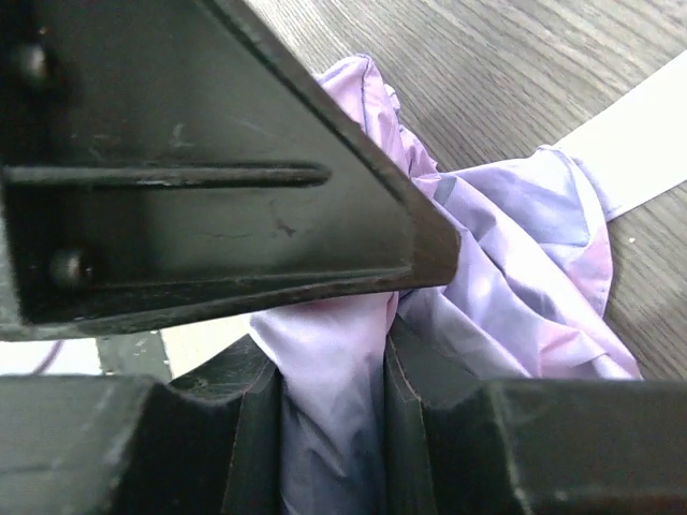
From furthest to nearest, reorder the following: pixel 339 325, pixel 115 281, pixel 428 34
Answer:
pixel 428 34, pixel 339 325, pixel 115 281

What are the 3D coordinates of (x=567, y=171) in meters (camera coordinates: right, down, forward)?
(0.065, -0.025, 0.123)

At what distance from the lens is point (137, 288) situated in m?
0.071

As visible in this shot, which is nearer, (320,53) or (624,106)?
(624,106)

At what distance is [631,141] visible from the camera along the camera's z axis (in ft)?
0.392

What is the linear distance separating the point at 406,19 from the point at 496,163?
0.084 metres

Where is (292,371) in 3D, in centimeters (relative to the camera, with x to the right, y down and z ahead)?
(-1.1, 2.3, 8.5)

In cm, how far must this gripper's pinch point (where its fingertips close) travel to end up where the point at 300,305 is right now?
5.9

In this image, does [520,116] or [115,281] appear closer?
[115,281]

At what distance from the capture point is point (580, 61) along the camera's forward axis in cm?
13.1

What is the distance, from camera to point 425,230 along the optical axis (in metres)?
0.088

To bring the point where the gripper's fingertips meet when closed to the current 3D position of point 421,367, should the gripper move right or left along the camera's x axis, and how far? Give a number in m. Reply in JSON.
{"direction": "right", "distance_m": 0.018}

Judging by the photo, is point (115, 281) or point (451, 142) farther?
point (451, 142)

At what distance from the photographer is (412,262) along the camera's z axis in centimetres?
8.8

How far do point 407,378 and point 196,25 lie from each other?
7.0cm

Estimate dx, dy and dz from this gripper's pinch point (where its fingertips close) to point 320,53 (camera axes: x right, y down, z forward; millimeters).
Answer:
(-10, -121, 62)

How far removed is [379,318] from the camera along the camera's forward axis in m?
0.097

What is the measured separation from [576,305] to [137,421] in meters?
0.114

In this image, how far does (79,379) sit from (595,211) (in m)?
0.124

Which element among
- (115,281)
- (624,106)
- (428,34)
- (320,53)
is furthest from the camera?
(320,53)

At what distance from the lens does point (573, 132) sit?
0.130m

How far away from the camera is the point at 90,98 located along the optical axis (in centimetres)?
6.4

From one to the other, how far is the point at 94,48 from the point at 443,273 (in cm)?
7.5

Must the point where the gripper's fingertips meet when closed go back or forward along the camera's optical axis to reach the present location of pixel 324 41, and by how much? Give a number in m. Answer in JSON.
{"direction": "forward", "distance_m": 0.061}

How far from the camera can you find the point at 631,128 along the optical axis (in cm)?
12.0

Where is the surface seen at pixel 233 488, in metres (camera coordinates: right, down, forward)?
(-0.011, 0.024, 0.043)
